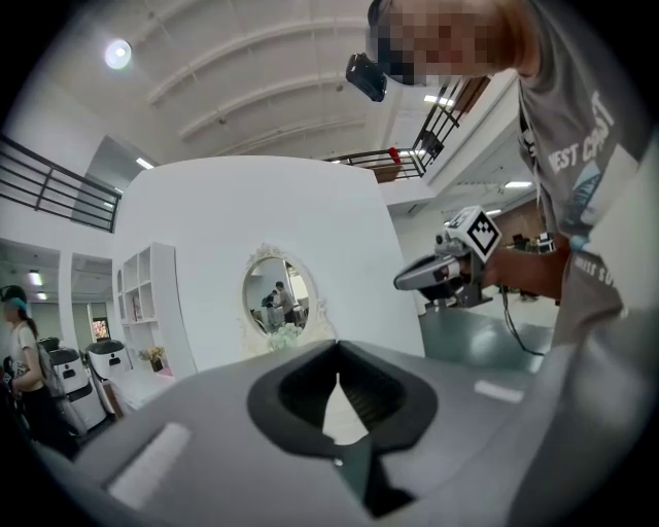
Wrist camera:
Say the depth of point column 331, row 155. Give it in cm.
About 504.3 centimeters.

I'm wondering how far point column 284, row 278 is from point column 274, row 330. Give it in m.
Close to 0.397 meters.

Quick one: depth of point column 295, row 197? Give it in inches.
Roughly 42.6 inches from the viewpoint.

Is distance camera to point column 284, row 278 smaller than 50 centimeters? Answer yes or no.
No.

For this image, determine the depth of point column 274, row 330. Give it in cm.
Close to 104.2 centimeters.

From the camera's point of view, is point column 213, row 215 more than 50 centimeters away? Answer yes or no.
Yes.

